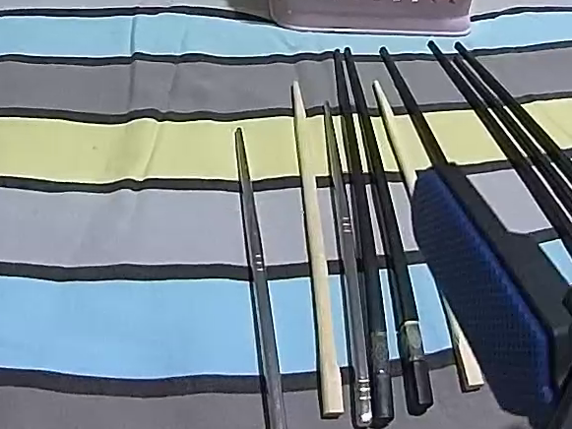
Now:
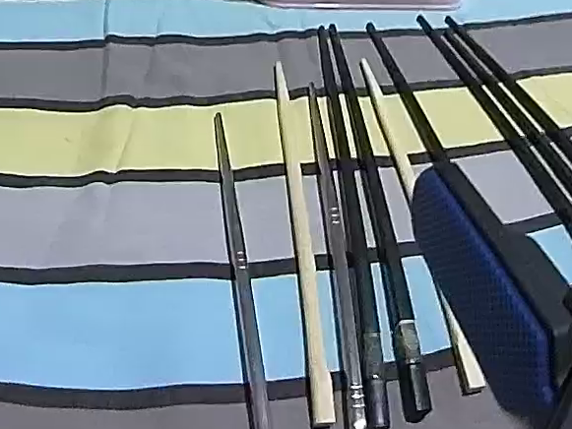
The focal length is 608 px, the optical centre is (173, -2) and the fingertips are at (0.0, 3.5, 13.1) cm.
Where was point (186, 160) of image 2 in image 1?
[208, 170]
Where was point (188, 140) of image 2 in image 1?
[210, 152]
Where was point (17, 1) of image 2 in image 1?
[47, 17]
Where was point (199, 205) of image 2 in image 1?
[220, 212]
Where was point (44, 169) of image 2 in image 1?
[74, 176]
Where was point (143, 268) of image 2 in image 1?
[166, 268]
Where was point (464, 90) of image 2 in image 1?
[471, 112]
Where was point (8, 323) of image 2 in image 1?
[38, 316]
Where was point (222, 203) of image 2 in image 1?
[242, 211]
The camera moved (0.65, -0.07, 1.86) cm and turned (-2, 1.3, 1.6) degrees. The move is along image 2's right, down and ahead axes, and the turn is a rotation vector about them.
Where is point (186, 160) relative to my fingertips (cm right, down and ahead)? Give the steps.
Match in image 1: (208, 170)
Lens distortion: too large to triangulate
Depth ≈ 26.3 cm
Right of the camera ≈ 0.6 cm
Down from the camera ≈ 7.2 cm
From the fingertips = (right, down, depth) - fingertips = (0.6, 7.2, 26.3) - (0.0, 3.5, 13.1) = (0.6, 3.7, 13.2) cm
Between the fingers? no
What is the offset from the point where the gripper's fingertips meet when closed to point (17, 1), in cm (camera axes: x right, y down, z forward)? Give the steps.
Match in image 1: (47, 17)
Lens distortion: too large to triangulate
Depth ≈ 37.6 cm
Right of the camera ≈ -9.9 cm
Down from the camera ≈ 0.2 cm
From the fingertips = (right, down, depth) - fingertips = (-9.9, 0.2, 37.6) - (0.0, 3.5, 13.1) = (-9.9, -3.3, 24.5) cm
Between the fingers? no
